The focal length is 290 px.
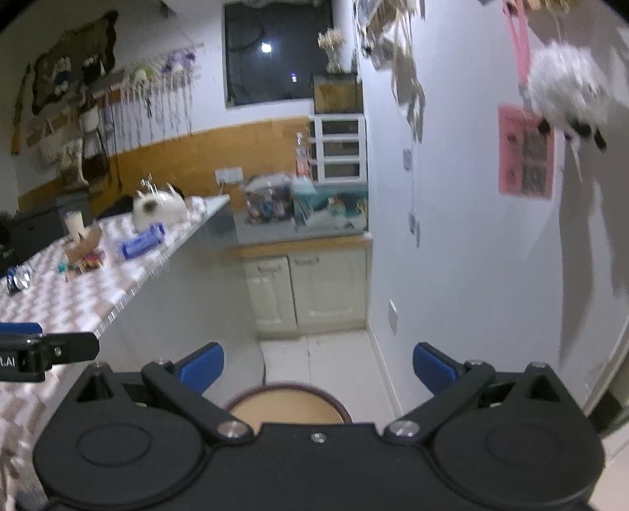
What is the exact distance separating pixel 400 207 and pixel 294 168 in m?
1.024

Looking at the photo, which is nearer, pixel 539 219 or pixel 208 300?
pixel 539 219

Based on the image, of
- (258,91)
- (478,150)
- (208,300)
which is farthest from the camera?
(258,91)

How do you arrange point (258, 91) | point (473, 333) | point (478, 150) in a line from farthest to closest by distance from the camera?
1. point (258, 91)
2. point (473, 333)
3. point (478, 150)

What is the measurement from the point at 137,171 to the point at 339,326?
5.311 feet

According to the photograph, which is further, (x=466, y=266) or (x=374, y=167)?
(x=374, y=167)

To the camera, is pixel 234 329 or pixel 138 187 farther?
pixel 138 187

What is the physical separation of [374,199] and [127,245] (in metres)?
0.921

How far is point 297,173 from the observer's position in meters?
1.416

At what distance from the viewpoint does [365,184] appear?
121.4 centimetres

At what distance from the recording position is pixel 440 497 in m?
0.035

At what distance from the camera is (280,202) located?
141.6cm

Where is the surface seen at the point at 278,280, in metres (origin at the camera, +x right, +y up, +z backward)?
(-0.194, -0.033, -1.320)

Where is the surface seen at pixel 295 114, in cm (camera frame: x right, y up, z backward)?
(-15.7, 94.7, -157.3)

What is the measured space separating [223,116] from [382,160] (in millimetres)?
1132

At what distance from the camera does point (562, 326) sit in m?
0.251

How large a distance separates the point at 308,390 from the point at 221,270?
527mm

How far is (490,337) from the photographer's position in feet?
1.383

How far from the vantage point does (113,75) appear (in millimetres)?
1242

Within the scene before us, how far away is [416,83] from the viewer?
0.555 meters

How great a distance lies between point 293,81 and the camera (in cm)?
152.0

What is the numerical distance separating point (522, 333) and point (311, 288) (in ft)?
3.549

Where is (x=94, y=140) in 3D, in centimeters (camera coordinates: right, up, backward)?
(-157.6, 91.6, -141.8)
